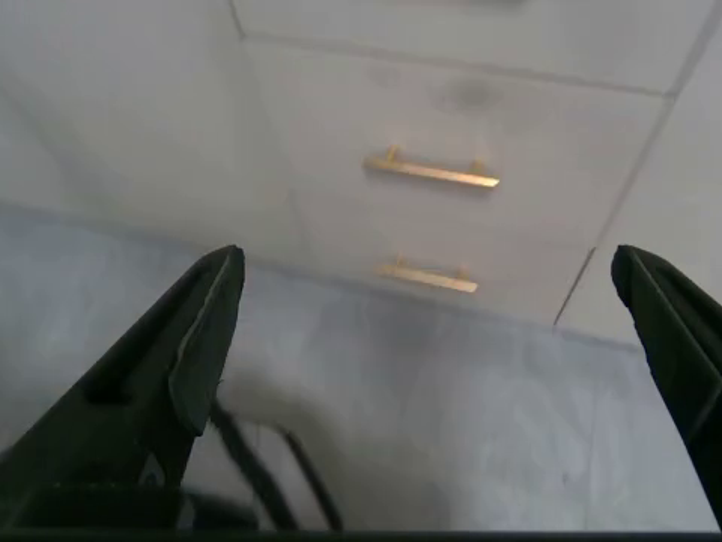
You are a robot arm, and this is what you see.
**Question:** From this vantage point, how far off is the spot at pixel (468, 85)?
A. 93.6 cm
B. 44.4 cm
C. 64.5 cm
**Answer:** B

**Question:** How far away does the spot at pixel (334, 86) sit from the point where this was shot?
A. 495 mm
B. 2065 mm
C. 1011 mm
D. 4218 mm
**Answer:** A

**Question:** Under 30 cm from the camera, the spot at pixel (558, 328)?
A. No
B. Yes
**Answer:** A

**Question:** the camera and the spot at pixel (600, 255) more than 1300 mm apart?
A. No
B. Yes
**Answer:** A

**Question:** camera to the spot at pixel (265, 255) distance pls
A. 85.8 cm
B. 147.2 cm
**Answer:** A

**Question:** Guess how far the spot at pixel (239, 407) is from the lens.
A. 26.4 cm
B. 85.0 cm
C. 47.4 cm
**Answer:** B

